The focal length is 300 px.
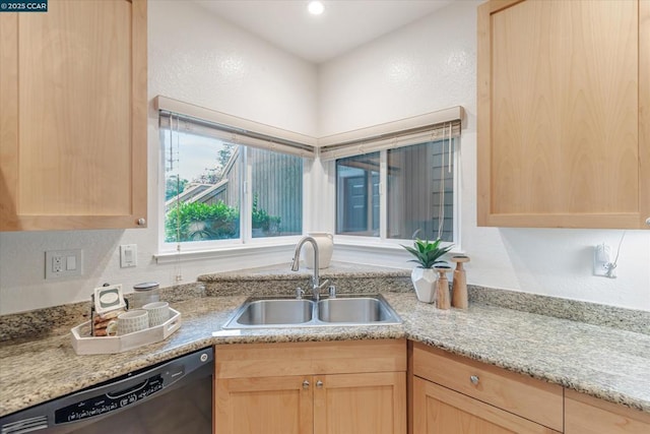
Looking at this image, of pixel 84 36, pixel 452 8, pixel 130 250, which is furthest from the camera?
pixel 452 8

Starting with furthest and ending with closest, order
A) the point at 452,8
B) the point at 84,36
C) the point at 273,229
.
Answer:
1. the point at 273,229
2. the point at 452,8
3. the point at 84,36

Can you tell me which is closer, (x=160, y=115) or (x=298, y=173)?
(x=160, y=115)

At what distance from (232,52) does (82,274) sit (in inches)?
61.6

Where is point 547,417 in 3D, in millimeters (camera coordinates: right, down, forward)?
(718, 645, 965)

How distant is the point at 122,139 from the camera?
1208mm

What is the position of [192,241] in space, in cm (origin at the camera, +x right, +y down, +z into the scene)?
(-82, 15, 185)

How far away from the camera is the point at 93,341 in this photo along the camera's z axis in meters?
1.06

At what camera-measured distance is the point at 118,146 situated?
1.20 metres

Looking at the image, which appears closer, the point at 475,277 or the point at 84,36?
the point at 84,36

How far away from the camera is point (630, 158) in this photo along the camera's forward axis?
1.04m

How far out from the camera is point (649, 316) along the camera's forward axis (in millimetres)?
1226

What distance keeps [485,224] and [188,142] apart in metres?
1.72

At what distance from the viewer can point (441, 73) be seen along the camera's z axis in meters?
1.86

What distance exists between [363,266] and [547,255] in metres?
1.11

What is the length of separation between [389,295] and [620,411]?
3.64 ft

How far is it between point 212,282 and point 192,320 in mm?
427

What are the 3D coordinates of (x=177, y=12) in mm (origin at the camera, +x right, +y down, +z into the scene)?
(-851, -1176, 1725)

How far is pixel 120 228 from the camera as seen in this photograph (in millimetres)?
1194

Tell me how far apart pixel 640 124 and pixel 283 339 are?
151 centimetres

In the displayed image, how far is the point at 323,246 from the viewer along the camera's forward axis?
209 cm

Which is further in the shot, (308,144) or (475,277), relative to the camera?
(308,144)

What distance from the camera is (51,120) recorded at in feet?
3.43
